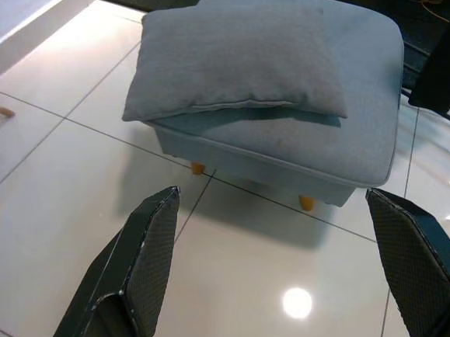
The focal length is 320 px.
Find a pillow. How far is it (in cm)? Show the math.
Pixel: (249, 57)
Edge pixels: (137, 63), (330, 59)
Apparent size = sqrt((330 - 137)**2 + (63 - 59)**2) = 193 px
Real size ~ 33.6 cm
Depth = focal length * real size / apparent size = 320 * 33.6 / 193 = 55.7 cm
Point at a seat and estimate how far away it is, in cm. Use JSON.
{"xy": [320, 156], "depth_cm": 51.5}
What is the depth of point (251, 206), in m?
0.877
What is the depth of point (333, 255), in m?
0.796
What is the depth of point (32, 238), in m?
0.819
